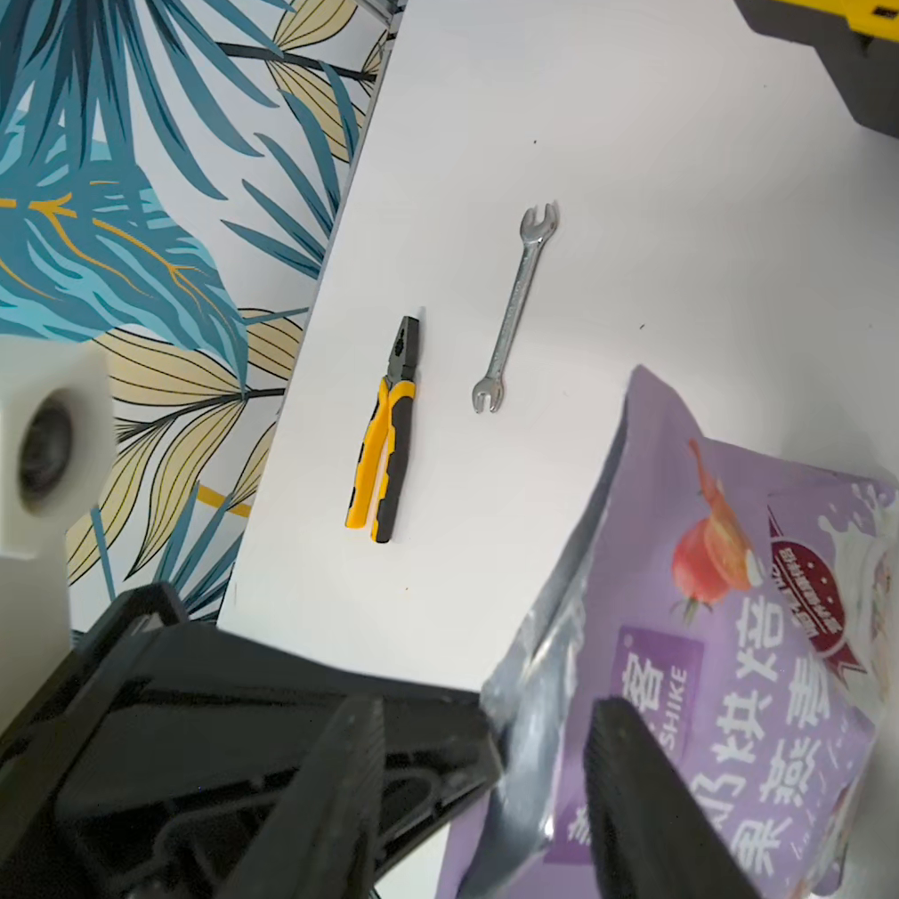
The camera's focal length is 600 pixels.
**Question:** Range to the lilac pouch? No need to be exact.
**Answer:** around 0.15 m

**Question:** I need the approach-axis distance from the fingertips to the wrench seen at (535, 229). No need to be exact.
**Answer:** around 0.38 m

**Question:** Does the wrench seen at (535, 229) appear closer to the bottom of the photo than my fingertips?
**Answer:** no

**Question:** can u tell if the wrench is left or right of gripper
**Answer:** right

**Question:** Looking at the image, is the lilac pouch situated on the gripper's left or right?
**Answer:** right

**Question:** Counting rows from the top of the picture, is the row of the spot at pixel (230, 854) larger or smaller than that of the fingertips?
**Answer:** larger

